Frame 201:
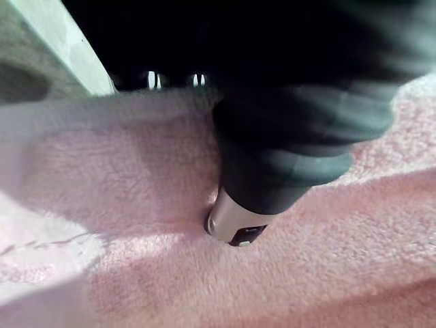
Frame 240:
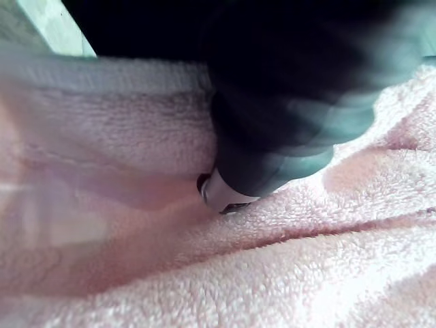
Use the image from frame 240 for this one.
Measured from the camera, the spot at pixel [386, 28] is 0.052 m away.
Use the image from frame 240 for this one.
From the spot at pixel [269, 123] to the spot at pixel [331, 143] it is 0.029 m.
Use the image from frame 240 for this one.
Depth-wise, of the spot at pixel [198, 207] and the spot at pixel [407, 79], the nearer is the spot at pixel [407, 79].
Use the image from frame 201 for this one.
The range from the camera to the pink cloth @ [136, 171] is 0.104 m.
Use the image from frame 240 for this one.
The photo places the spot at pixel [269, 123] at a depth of 0.079 m.
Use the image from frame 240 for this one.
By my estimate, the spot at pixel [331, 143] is 0.086 m from the camera.
